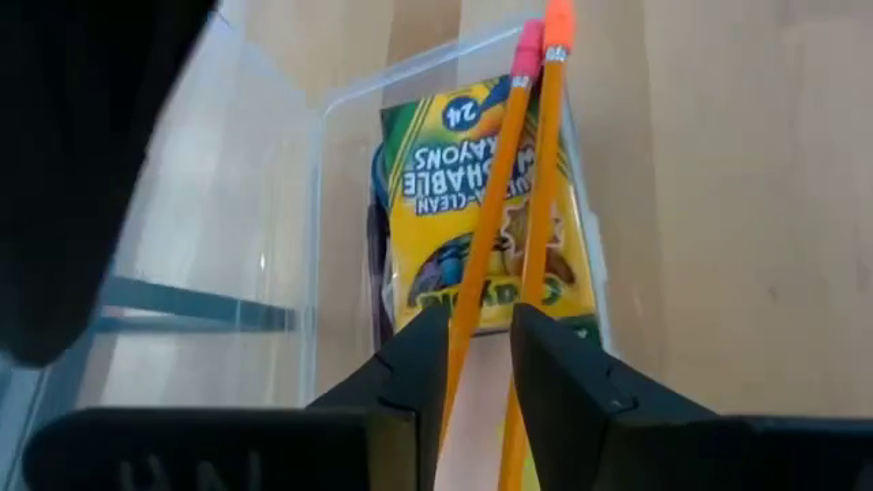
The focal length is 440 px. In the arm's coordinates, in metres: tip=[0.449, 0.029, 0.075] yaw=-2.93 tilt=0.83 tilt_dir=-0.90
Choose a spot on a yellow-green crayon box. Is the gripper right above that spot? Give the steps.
Yellow-green crayon box: pixel (441, 128)
Going straight down, the gripper lands at: (553, 362)
Gap right in the image: about -0.026 m
Gap up in the image: about 0.088 m
Image right, in the arm's axes = (cos(yaw), sin(yaw)) = (cos(-2.93), sin(-2.93)) = (-0.978, -0.210)
Image up, in the arm's axes = (-sin(yaw), cos(yaw)) = (0.210, -0.978)
Move = gap right * image right + gap up * image up = -0.026 * (-0.978, -0.210) + 0.088 * (0.210, -0.978) = (0.044, -0.081) m
Target = tip + move = (0.449, 0.029) + (0.044, -0.081) = (0.493, -0.052) m
Length of the move = sqrt(0.044^2 + (-0.081)^2) = 0.092 m
Lined up (within 0.02 m)? 0.092 >= 0.02, so no
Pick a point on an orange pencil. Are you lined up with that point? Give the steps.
Orange pencil: pixel (543, 203)
Going straight down, the gripper lands at: (553, 362)
Gap right in the image: about 0.013 m (measured parallel to the ground, though from here the point appears left of the landing spot)
Gap up in the image: about 0.045 m
Image right, in the arm's axes = (cos(yaw), sin(yaw)) = (cos(-2.93), sin(-2.93)) = (-0.978, -0.210)
Image up, in the arm's axes = (-sin(yaw), cos(yaw)) = (0.210, -0.978)
Move = gap right * image right + gap up * image up = 0.013 * (-0.978, -0.210) + 0.045 * (0.210, -0.978) = (-0.003, -0.047) m
Target = tip + move = (0.449, 0.029) + (-0.003, -0.047) = (0.446, -0.018) m
Length of the move = sqrt((-0.003)^2 + (-0.047)^2) = 0.047 m
Lined up (within 0.02 m)? 0.047 >= 0.02, so no
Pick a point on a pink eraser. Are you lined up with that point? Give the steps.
Pink eraser: pixel (528, 49)
Going straight down, the gripper lands at: (553, 362)
Gap right in the image: about 0.013 m (measured parallel to the ground, though from here the point appears left of the landing spot)
Gap up in the image: about 0.110 m
Image right, in the arm's axes = (cos(yaw), sin(yaw)) = (cos(-2.93), sin(-2.93)) = (-0.978, -0.210)
Image up, in the arm's axes = (-sin(yaw), cos(yaw)) = (0.210, -0.978)
Move = gap right * image right + gap up * image up = 0.013 * (-0.978, -0.210) + 0.110 * (0.210, -0.978) = (0.010, -0.110) m
Target = tip + move = (0.449, 0.029) + (0.010, -0.110) = (0.459, -0.081) m
Length of the move = sqrt(0.010^2 + (-0.110)^2) = 0.110 m
Lined up (within 0.02 m)? 0.110 >= 0.02, so no
